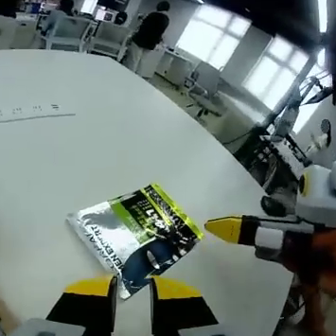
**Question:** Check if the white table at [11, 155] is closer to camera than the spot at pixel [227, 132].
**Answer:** Yes.

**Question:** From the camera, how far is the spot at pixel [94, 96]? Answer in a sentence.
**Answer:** I'd say 0.5 m.

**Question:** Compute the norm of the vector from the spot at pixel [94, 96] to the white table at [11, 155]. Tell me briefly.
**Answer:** approx 0.3 m

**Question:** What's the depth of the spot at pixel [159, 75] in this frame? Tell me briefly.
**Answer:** 4.1 m.

